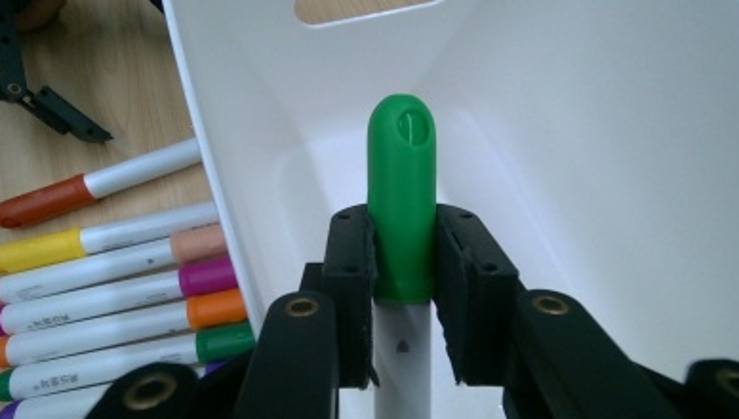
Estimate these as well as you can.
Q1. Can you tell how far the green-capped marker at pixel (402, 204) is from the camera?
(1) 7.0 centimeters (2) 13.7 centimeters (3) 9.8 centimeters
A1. (3) 9.8 centimeters

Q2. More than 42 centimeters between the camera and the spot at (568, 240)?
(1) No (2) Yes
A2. (1) No

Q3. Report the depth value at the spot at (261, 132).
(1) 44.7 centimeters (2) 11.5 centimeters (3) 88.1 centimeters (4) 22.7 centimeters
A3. (4) 22.7 centimeters

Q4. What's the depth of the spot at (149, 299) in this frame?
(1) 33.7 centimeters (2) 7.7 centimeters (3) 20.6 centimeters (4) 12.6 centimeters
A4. (3) 20.6 centimeters

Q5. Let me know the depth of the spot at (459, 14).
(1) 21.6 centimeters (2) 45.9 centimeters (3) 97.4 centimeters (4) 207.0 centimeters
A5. (1) 21.6 centimeters

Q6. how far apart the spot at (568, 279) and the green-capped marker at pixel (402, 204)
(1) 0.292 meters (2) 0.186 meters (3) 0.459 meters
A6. (2) 0.186 meters

